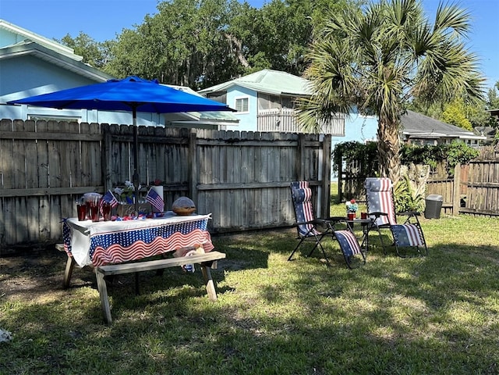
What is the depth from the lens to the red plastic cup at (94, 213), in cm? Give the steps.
Edge pixels: (94, 203), (95, 221)
True size across the line of sight ~ 19.1 cm
Size in pixels = sqrt((95 - 94)**2 + (221 - 203)**2) = 18 px
Focal length ~ 460 px
Depth = focal length * true size / size in pixels = 460 * 19.1 / 18 = 488.1 cm
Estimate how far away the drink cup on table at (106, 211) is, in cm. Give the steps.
Edge pixels: (106, 204), (107, 220)
True size across the line of sight ~ 17.3 cm
Size in pixels = sqrt((107 - 106)**2 + (220 - 204)**2) = 16 px
Depth = focal length * true size / size in pixels = 460 * 17.3 / 16 = 497.4 cm
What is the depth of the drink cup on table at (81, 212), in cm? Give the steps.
Edge pixels: (81, 204), (81, 220)
True size across the line of sight ~ 16.9 cm
Size in pixels = 220 - 204 = 16 px
Depth = focal length * true size / size in pixels = 460 * 16.9 / 16 = 485.9 cm
